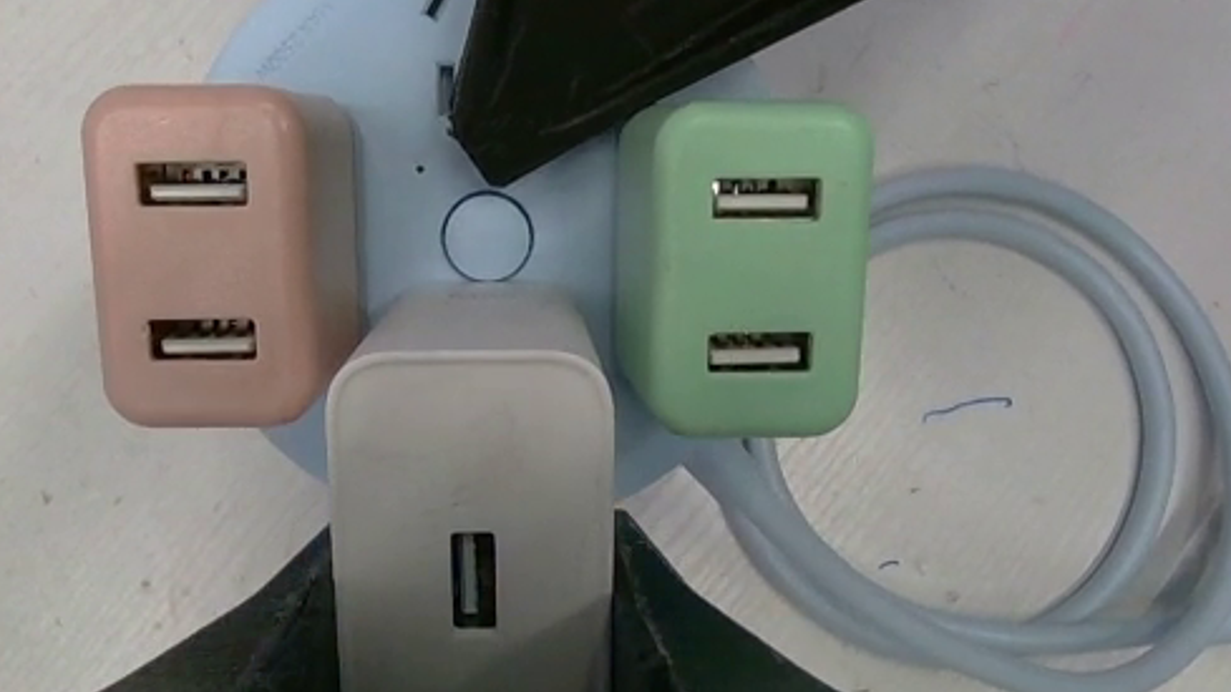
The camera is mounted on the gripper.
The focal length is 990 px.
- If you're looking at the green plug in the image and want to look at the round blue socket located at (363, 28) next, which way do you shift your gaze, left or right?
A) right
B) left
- B) left
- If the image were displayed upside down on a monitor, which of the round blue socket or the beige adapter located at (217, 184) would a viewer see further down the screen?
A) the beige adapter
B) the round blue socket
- B) the round blue socket
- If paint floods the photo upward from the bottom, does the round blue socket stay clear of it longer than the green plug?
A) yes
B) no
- A) yes
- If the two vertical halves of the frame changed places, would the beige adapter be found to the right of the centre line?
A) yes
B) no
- A) yes
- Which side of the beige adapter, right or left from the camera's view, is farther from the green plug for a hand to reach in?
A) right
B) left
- B) left
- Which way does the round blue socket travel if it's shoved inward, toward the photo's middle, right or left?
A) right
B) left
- A) right
